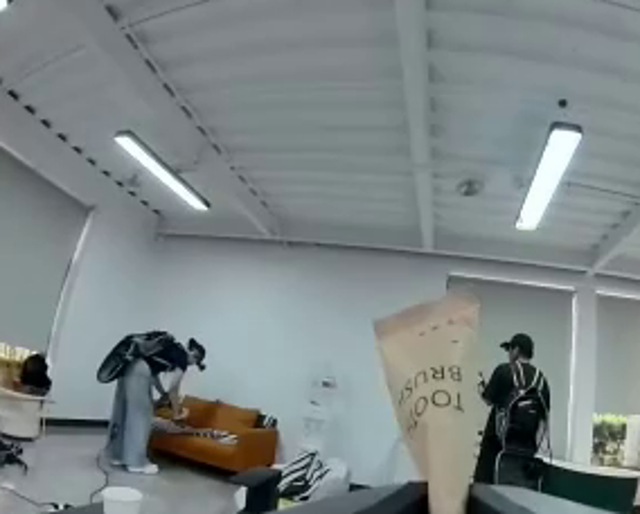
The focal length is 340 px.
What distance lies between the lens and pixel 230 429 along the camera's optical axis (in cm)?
324.6

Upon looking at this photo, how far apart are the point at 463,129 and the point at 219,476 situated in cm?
349.1

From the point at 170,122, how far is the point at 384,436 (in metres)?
3.301

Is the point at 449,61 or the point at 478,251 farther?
the point at 478,251

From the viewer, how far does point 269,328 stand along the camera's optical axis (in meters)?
3.862

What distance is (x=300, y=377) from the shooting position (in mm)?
3539

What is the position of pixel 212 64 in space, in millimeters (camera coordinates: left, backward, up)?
(747, -2225, 1244)

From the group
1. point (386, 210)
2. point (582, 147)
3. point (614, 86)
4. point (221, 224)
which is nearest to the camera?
point (614, 86)

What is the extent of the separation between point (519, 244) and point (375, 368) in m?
2.053

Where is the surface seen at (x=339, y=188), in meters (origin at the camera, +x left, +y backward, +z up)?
(-0.164, -3.246, 0.641)

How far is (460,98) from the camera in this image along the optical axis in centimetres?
190.9

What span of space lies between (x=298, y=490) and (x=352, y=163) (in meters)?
2.528

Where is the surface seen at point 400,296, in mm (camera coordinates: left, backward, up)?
(-851, -3611, -419)

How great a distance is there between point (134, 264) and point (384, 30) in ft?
13.124

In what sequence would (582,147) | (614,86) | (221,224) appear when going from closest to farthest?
1. (614,86)
2. (582,147)
3. (221,224)

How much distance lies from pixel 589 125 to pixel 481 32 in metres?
0.915

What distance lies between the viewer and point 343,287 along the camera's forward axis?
3.818 m

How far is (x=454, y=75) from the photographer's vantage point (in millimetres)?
1791

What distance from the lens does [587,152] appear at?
5.994ft

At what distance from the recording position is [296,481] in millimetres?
2164

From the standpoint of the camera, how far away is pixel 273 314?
391.1cm

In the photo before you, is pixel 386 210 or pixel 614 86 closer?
pixel 614 86

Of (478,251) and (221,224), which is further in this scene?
(221,224)
